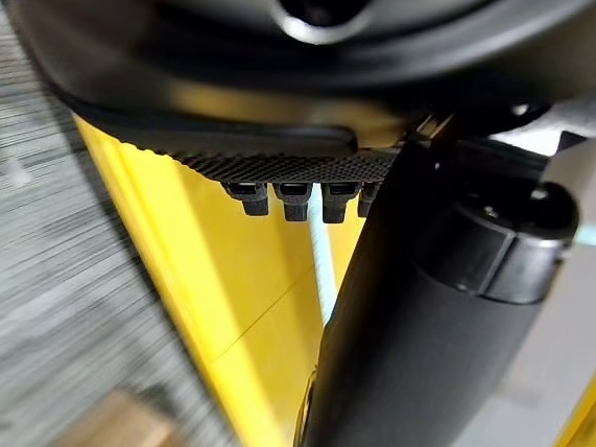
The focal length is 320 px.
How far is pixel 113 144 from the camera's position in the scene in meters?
0.48

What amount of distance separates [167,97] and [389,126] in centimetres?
3.9

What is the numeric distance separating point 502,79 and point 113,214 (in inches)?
30.48

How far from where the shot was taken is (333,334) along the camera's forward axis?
73 millimetres

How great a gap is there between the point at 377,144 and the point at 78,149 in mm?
714

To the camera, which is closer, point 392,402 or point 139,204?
point 392,402

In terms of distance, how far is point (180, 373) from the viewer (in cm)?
92.2

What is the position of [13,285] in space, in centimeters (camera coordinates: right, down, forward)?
(-50.1, 11.1, 58.5)

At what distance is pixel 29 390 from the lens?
626 millimetres

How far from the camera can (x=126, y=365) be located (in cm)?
78.1

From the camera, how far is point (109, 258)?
0.71 metres

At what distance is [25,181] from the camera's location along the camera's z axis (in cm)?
57.7

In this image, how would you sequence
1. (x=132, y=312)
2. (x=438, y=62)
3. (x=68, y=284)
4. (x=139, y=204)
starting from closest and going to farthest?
(x=438, y=62), (x=139, y=204), (x=68, y=284), (x=132, y=312)

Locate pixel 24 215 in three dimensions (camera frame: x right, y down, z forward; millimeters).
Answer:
(-471, -11, 583)

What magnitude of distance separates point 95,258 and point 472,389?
2.542ft

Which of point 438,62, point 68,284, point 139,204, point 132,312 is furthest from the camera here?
point 132,312

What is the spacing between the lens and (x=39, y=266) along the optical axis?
0.61 m

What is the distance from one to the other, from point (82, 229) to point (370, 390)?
0.74 m

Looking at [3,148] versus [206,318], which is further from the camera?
[206,318]

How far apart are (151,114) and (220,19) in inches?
0.92

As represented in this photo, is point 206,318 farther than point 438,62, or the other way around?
point 206,318

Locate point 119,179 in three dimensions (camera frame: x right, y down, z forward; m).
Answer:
(-0.266, -0.064, 0.501)

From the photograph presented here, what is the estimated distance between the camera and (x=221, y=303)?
0.71 meters
